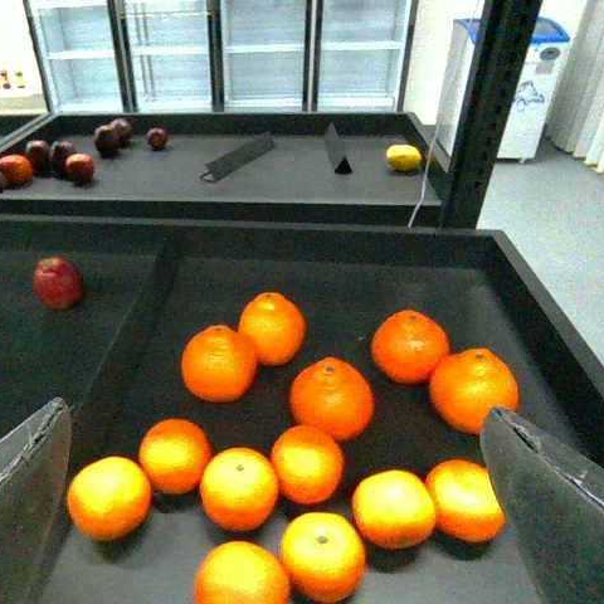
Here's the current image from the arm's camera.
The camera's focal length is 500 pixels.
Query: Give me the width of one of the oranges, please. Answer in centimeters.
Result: 7.8
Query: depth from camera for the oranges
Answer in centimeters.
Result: 47.6
